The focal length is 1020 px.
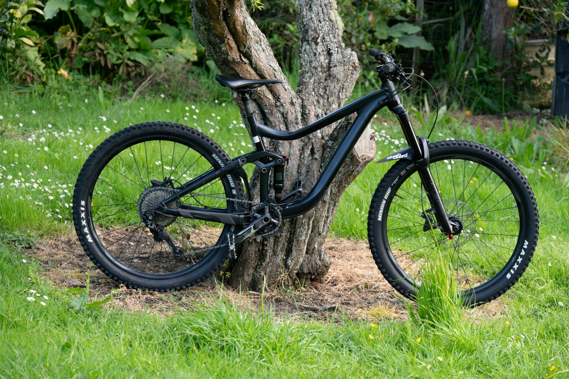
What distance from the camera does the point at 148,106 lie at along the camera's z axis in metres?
11.7

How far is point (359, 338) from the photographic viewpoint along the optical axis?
4.89 meters

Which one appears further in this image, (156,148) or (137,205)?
(156,148)

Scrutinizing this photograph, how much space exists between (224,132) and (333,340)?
20.3 ft

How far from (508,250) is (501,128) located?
630 cm

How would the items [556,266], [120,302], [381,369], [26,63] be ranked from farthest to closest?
[26,63] > [556,266] > [120,302] > [381,369]

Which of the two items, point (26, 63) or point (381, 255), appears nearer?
point (381, 255)

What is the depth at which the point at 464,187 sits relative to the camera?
9164 millimetres

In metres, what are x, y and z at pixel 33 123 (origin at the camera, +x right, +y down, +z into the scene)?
(-2.59, -0.67, 10.52)

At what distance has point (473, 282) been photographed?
6672 mm

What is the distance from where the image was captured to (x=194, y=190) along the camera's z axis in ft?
19.6

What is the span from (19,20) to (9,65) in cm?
565

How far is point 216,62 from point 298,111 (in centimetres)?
57

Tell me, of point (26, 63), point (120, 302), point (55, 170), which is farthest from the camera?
point (26, 63)

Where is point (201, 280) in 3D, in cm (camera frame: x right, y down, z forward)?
(-48, 53, 594)

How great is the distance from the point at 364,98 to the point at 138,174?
330cm

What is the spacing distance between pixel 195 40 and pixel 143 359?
33.7 ft

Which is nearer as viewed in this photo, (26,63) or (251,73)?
(251,73)

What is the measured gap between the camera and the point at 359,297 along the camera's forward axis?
6207 mm

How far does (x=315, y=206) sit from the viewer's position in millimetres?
5992

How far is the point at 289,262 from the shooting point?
624 centimetres

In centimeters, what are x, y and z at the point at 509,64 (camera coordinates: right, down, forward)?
(335, -187, 1525)

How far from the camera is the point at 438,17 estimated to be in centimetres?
1661
